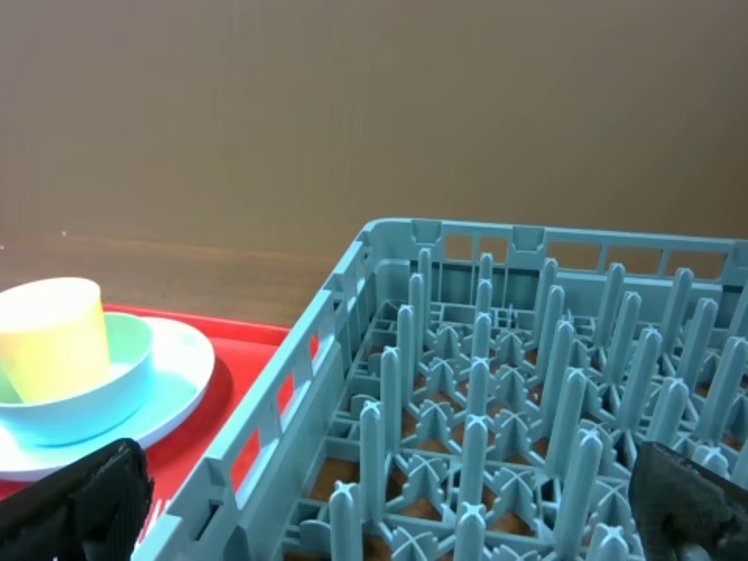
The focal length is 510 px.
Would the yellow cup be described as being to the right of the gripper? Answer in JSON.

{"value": false}

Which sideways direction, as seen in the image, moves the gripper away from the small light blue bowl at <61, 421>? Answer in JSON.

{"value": "right"}

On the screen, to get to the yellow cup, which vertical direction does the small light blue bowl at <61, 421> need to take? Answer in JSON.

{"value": "up"}

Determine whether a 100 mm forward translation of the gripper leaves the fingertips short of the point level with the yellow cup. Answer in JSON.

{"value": true}

